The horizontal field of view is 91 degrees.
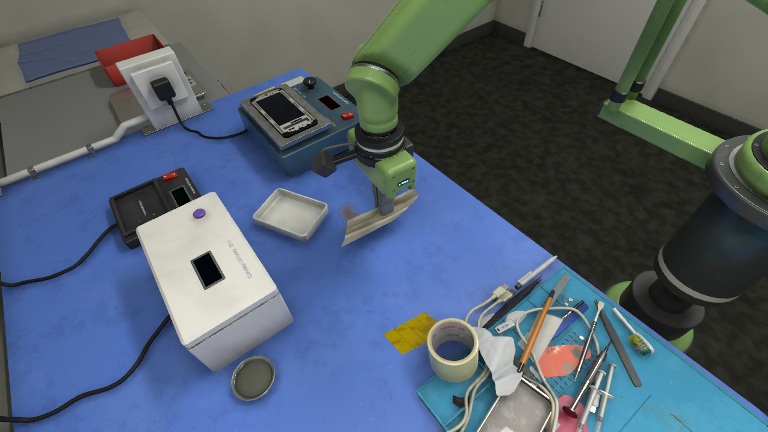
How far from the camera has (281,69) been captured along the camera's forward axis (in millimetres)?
1953

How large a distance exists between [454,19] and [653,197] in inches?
68.24

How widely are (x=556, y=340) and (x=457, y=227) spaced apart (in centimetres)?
22.6

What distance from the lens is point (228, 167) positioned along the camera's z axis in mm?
764

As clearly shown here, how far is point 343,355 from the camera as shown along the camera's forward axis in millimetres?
506

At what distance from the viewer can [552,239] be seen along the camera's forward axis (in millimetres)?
1540

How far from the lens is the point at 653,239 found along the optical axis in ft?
4.982

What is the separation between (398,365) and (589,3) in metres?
2.472

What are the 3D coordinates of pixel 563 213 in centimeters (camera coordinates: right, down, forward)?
(77.8, -1.1, 162.6)

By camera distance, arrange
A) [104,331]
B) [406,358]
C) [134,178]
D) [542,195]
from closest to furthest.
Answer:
[406,358], [104,331], [134,178], [542,195]

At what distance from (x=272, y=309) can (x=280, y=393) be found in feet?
0.346

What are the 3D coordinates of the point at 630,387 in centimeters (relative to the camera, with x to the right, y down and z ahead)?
(30.4, 21.2, 46.3)

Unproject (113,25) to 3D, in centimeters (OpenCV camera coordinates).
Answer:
(-96.7, -68.1, 134.2)

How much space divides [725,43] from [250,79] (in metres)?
2.281

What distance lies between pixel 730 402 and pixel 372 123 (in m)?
0.542

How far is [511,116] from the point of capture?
2.091 m

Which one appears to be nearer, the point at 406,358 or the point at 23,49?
the point at 406,358

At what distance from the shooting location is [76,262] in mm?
618

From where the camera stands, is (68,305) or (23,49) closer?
(68,305)

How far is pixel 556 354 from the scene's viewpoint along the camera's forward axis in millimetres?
490

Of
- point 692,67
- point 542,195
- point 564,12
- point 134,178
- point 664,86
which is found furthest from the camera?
point 564,12

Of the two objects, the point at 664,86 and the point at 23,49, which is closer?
the point at 23,49

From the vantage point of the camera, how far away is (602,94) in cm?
219.0
